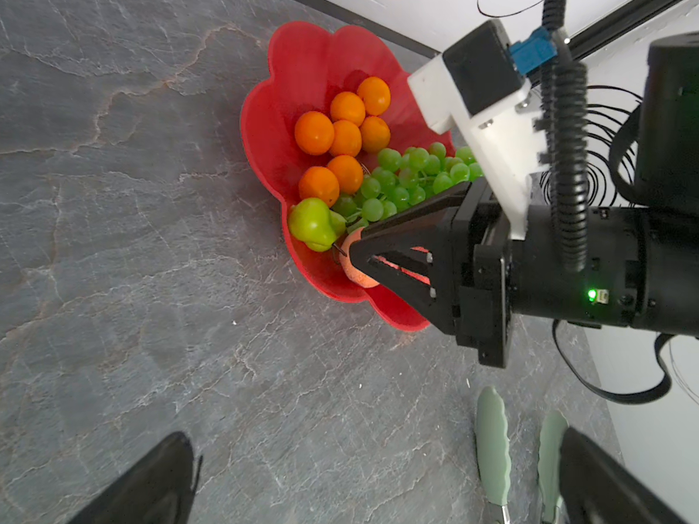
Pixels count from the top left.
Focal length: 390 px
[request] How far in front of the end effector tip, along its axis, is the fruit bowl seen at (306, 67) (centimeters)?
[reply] Approx. 28.7 cm
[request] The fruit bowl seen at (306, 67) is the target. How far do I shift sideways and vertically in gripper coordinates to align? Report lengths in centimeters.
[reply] Left by 5.5 cm, up by 4.9 cm
